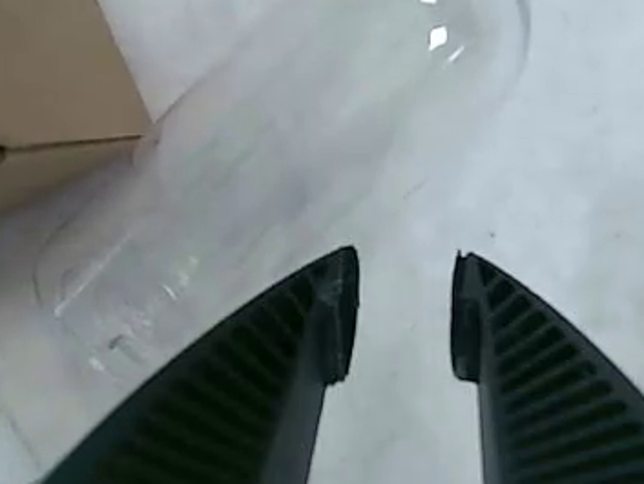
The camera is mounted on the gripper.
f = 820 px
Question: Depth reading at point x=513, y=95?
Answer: About 18.1 cm.

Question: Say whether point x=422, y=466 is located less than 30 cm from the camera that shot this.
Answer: Yes.

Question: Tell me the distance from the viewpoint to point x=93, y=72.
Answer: About 18.1 cm.

